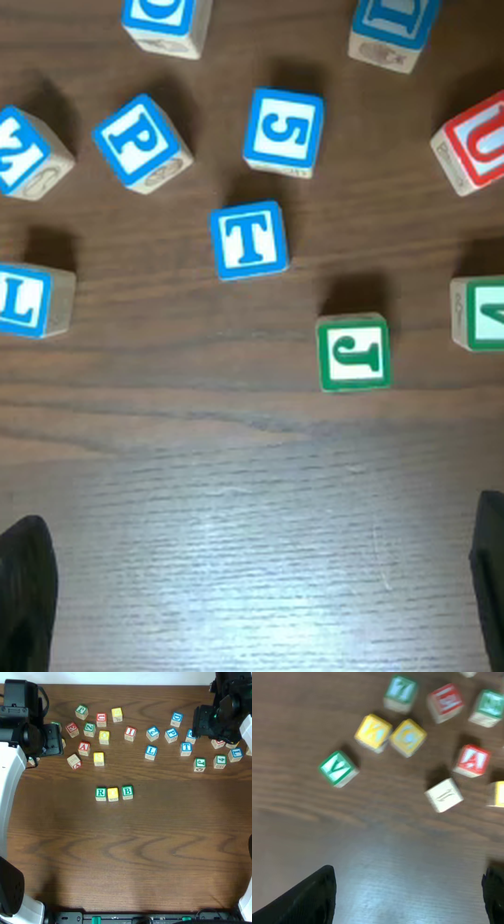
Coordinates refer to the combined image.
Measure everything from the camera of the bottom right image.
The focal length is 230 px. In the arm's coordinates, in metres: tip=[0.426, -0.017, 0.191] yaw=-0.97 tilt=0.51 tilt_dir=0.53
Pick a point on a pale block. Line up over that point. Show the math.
Pale block: pixel (444, 794)
Going straight down, the gripper lands at: (399, 832)
Gap right in the picture ≈ 0.050 m
Gap up in the picture ≈ 0.047 m
Picture right, in the arm's axes = (cos(yaw), sin(yaw)) = (cos(-0.97), sin(-0.97)) = (0.565, -0.825)
Picture up, in the arm's axes = (-sin(yaw), cos(yaw)) = (0.825, 0.565)
Move = gap right * picture right + gap up * picture up = 0.050 * (0.565, -0.825) + 0.047 * (0.825, 0.565) = (0.067, -0.015) m
New position = tip + move = (0.426, -0.017) + (0.067, -0.015) = (0.493, -0.032) m
Length of the move = sqrt(0.067^2 + (-0.015)^2) = 0.069 m
Already lined up (within 0.02 m)? 0.069 >= 0.02, so no
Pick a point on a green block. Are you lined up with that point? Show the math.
Green block: pixel (337, 768)
Going straight down, the gripper lands at: (399, 832)
Gap right in the picture ≈ -0.073 m
Gap up in the picture ≈ 0.076 m
Picture right, in the arm's axes = (cos(yaw), sin(yaw)) = (cos(-0.97), sin(-0.97)) = (0.565, -0.825)
Picture up, in the arm's axes = (-sin(yaw), cos(yaw)) = (0.825, 0.565)
Move = gap right * picture right + gap up * picture up = -0.073 * (0.565, -0.825) + 0.076 * (0.825, 0.565) = (0.021, 0.103) m
New position = tip + move = (0.426, -0.017) + (0.021, 0.103) = (0.447, 0.086) m
Length of the move = sqrt(0.021^2 + 0.103^2) = 0.105 m
Lined up (within 0.02 m)? 0.105 >= 0.02, so no
